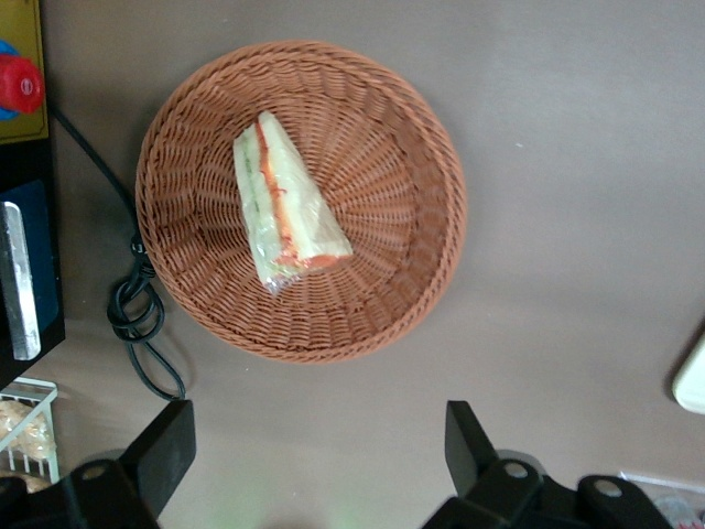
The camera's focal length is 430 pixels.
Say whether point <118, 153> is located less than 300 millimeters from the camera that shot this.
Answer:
no
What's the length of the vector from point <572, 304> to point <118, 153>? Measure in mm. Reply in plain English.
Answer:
The estimated distance from point <118, 153> to point <572, 304> is 493 millimeters.
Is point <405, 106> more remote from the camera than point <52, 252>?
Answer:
no
